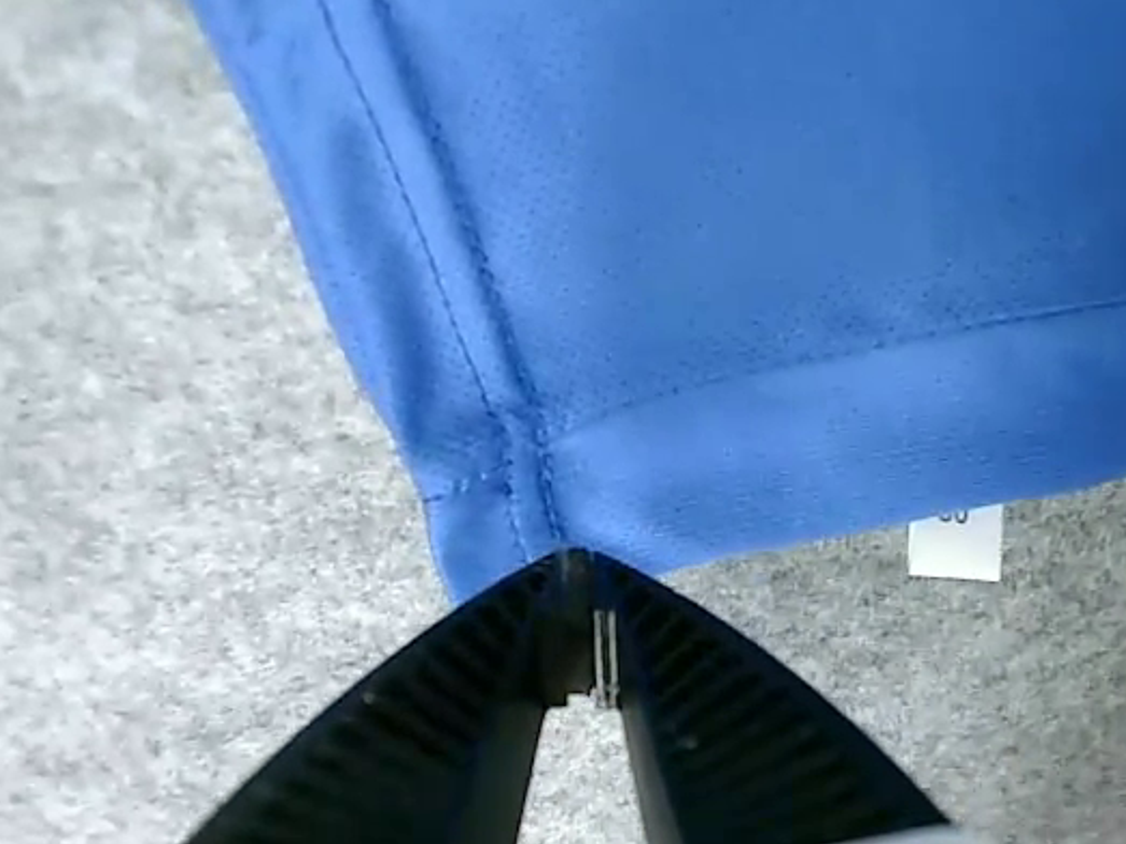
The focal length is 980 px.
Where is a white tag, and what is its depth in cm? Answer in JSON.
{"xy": [956, 541], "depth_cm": 16.1}
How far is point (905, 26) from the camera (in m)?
0.12
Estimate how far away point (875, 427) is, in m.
0.14
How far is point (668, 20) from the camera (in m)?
0.12
